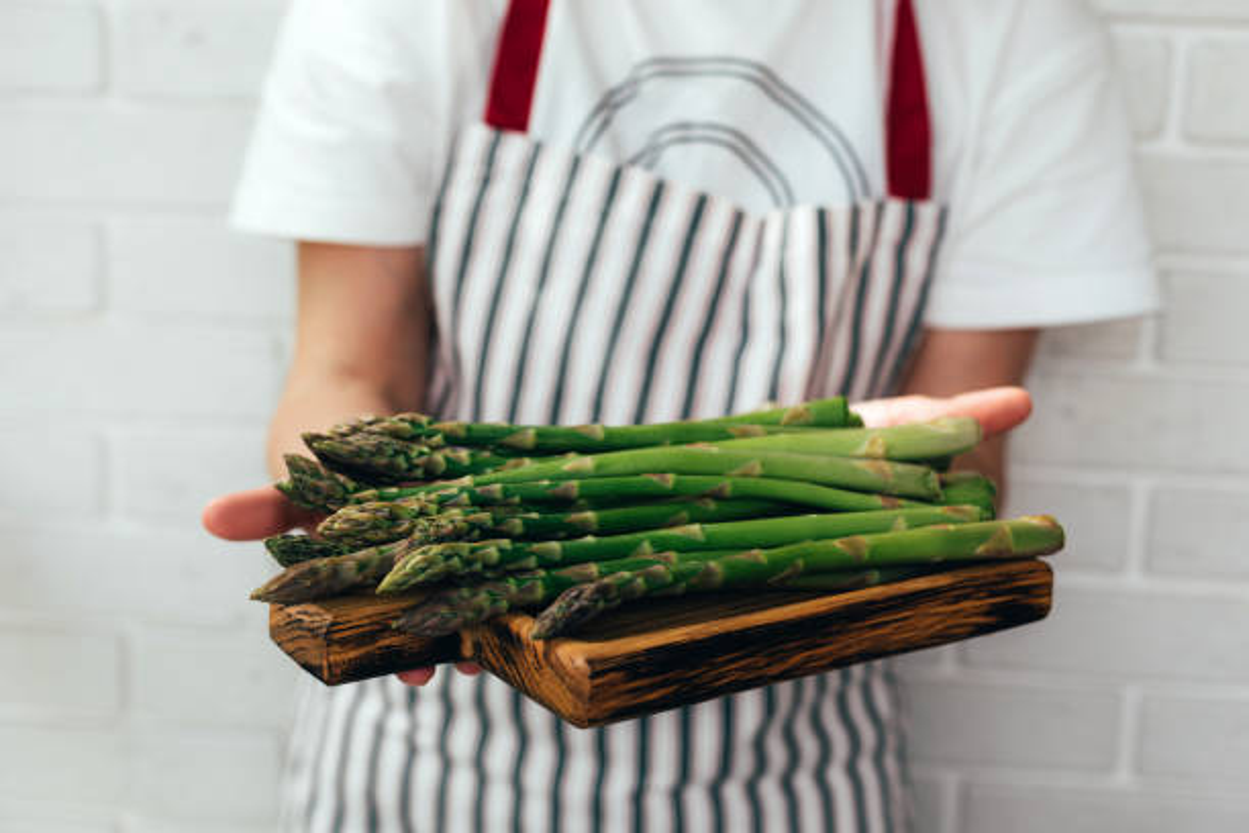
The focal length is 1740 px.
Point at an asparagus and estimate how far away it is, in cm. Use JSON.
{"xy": [656, 540], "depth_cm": 52.0}
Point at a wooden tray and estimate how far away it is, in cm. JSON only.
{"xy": [674, 640], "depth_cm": 48.9}
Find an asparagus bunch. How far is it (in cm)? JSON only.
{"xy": [627, 509], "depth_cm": 53.1}
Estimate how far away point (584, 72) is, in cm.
72.5
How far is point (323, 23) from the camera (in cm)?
71.3
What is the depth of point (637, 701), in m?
0.486
